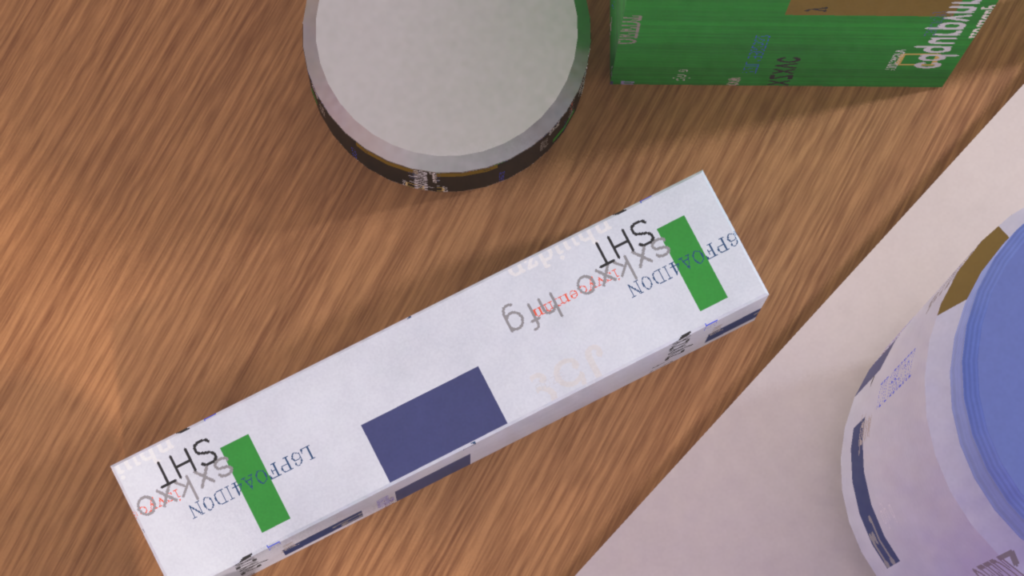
Which one is farther, camera-wise: pixel (x=924, y=209) or pixel (x=174, y=493)? -> Pixel (x=174, y=493)
Taking 140 cm as the threshold, is the box located at (x=444, y=386) beyond it from the camera? Reply YES or NO. -> NO
Please estimate how far the box located at (x=444, y=386) lies from pixel (x=662, y=153). In centimetres, please. Round it. -> Around 11 cm
Along the viewing direction, how far away is pixel (x=420, y=468)? In centimetres, please. Round it. -> Around 82 cm
Find the depth of pixel (x=77, y=260). In centimetres, please. Round it. -> Around 87 cm
